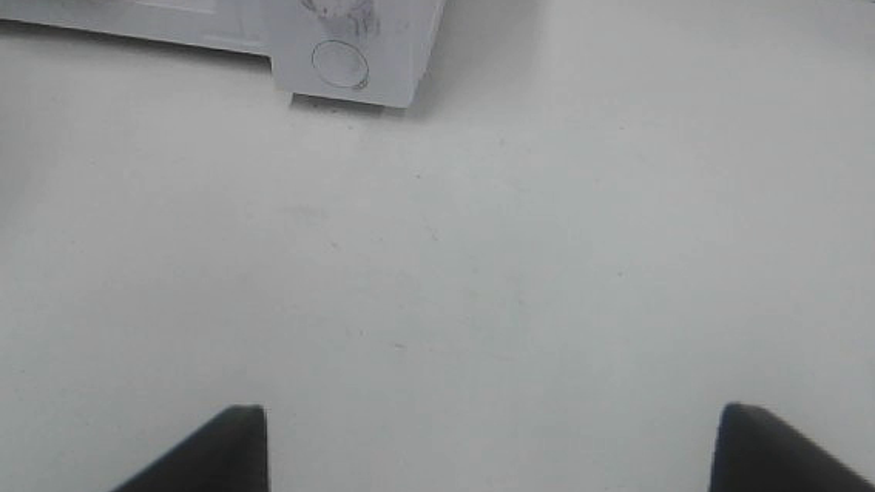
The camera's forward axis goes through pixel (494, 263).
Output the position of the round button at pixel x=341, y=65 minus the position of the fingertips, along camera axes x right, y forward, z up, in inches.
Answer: (-3.8, 14.8, 6.2)
